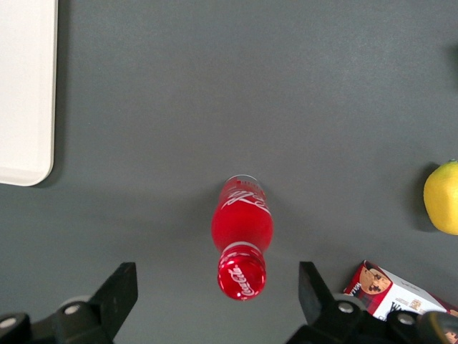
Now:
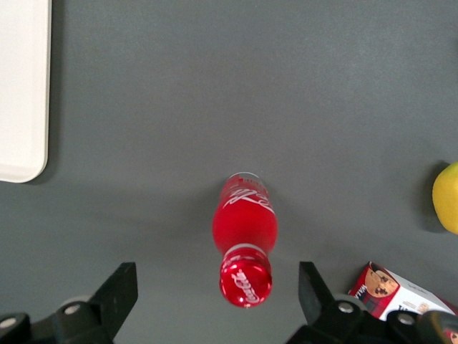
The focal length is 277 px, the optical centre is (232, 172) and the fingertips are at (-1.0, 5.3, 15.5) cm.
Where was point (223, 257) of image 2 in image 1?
[221, 254]
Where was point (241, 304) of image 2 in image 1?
[238, 297]
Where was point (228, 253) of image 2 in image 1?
[226, 250]
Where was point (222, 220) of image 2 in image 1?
[220, 220]
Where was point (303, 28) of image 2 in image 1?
[298, 36]
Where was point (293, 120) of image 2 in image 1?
[288, 124]
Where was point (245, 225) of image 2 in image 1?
[242, 225]
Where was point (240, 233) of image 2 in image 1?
[237, 232]
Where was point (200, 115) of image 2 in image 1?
[199, 120]
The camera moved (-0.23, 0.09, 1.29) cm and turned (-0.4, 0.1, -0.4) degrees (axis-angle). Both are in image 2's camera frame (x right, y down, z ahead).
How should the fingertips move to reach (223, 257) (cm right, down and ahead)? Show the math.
Match in image 1: (221, 254)
Lens distortion: small
Corrected for the turn = (221, 254) rotated by (0.4, -0.1, 0.4) degrees = (220, 252)
Disparity in y = 252 - 257 = -5 px, too small to triangulate
Estimated depth: about 16.8 cm
Right of the camera = (x - centre x) * depth / focal length = (223 - 232) * 16.8 / 277 = -0.5 cm
Down from the camera = (y - centre y) * depth / focal length = (257 - 172) * 16.8 / 277 = 5.2 cm
From the fingertips = (right, down, depth) - fingertips = (-0.5, 5.2, 16.8) - (-1.0, 5.3, 15.5) = (0.5, -0.1, 1.3) cm
Between the fingers? maybe
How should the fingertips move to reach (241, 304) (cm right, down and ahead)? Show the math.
Match in image 1: (238, 297)
Lens distortion: small
Corrected for the turn = (238, 297) rotated by (0.4, -0.1, 0.4) degrees = (237, 295)
Disparity in y = 295 - 304 = -9 px, too small to triangulate
Estimated depth: about 14.7 cm
Right of the camera = (x - centre x) * depth / focal length = (241 - 232) * 14.7 / 277 = 0.5 cm
Down from the camera = (y - centre y) * depth / focal length = (304 - 172) * 14.7 / 277 = 7.0 cm
From the fingertips = (right, down, depth) - fingertips = (0.5, 7.0, 14.7) - (-1.0, 5.3, 15.5) = (1.5, 1.7, -0.8) cm
Between the fingers? maybe
